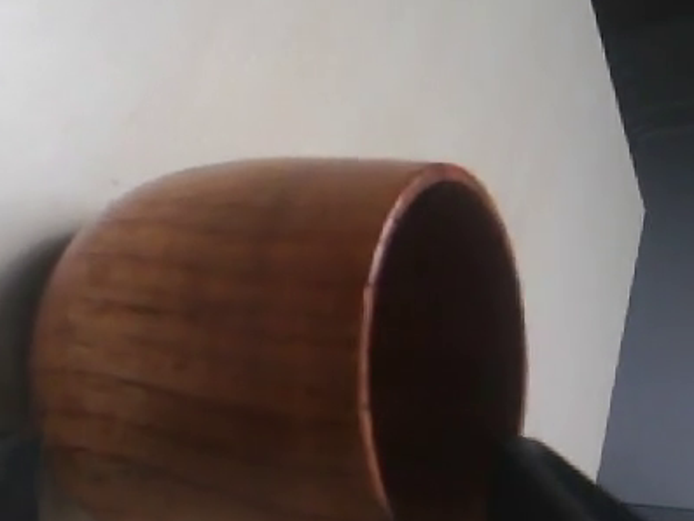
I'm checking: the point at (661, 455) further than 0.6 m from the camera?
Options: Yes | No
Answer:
Yes
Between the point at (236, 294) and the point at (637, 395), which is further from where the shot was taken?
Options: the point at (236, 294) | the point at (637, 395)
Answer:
the point at (637, 395)
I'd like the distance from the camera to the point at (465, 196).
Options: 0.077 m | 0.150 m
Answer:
0.150 m
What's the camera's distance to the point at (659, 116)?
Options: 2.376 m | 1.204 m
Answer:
1.204 m
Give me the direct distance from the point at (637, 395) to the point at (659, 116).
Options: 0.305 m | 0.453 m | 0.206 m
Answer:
0.453 m
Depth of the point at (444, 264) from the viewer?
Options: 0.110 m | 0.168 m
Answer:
0.168 m
